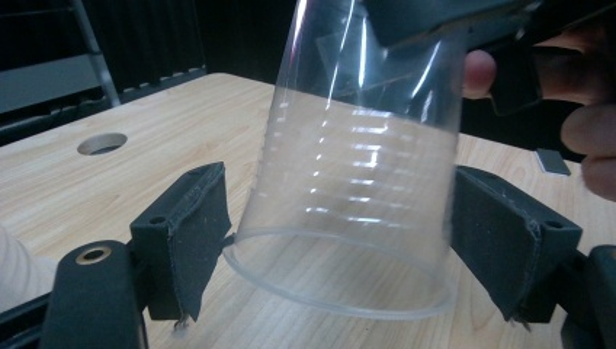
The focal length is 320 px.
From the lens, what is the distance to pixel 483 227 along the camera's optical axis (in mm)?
84

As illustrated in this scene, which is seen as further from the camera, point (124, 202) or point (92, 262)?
point (124, 202)

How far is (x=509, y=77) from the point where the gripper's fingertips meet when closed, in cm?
8.8

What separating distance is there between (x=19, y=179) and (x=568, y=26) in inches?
16.37

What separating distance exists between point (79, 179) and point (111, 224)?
86 mm

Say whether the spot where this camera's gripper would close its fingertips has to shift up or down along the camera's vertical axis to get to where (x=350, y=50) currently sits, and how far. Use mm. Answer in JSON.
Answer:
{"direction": "up", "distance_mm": 40}

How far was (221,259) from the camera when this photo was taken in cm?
21.8

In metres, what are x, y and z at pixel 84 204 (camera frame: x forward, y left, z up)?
(0.268, 0.191, -0.025)

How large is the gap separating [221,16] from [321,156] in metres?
1.429

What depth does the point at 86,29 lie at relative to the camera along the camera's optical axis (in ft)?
4.520

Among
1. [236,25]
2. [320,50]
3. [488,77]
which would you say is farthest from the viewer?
[236,25]

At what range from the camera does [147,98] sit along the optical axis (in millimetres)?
460

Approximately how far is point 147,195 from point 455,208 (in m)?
0.260

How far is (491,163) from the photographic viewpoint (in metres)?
0.317

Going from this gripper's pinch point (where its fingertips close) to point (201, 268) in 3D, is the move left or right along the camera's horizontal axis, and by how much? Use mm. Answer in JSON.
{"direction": "left", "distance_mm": 37}

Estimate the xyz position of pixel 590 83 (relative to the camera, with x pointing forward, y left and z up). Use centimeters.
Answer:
(12.8, -11.5, 3.7)

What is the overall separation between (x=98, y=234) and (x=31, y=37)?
2.000 metres

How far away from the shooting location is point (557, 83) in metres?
0.131

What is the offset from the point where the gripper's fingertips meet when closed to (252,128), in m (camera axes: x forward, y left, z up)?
(0.267, 0.077, 0.063)

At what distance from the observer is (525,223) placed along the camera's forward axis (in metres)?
0.070

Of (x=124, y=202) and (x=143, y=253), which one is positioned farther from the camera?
(x=124, y=202)

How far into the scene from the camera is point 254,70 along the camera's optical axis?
1.379 metres

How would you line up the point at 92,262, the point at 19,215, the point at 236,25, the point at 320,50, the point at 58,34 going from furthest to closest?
the point at 58,34 → the point at 236,25 → the point at 19,215 → the point at 320,50 → the point at 92,262

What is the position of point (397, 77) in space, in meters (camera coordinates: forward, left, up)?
(0.083, -0.023, 0.026)

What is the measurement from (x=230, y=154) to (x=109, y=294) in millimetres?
286

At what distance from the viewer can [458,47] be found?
86mm
